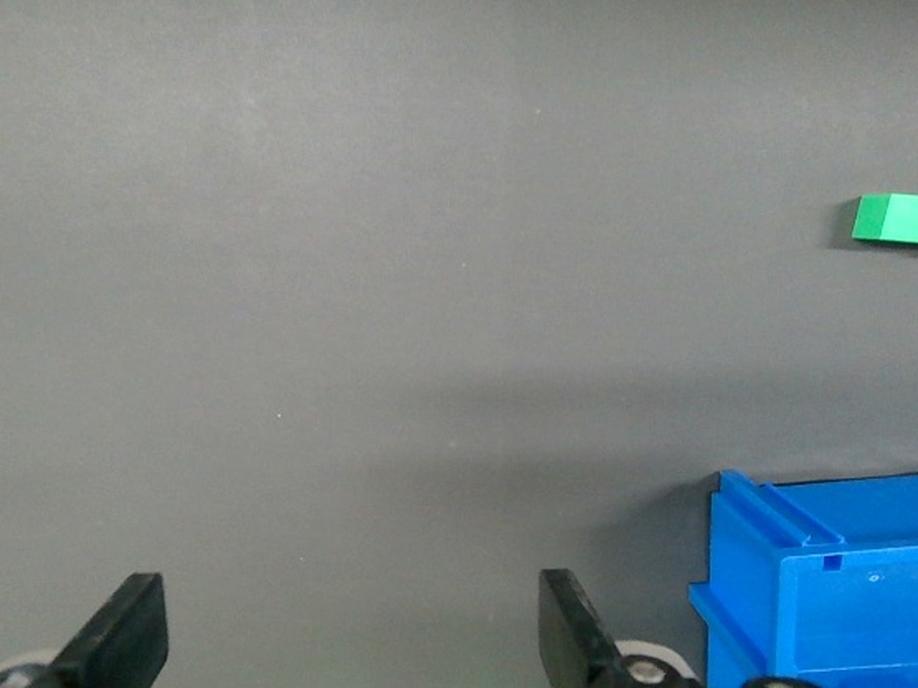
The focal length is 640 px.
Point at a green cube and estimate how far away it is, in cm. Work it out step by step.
Pixel: (887, 216)
Edge pixels: (884, 241), (887, 195)
Apparent span = √((887 - 884)² + (241 - 195)²) = 46 px
Actual span ≈ 3.6 cm
Distance = focal length × actual span / apparent span = 640 × 3.6 / 46 = 50.1 cm
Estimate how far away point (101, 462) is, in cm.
58.6
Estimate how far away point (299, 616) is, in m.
0.618
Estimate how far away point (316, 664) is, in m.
0.630
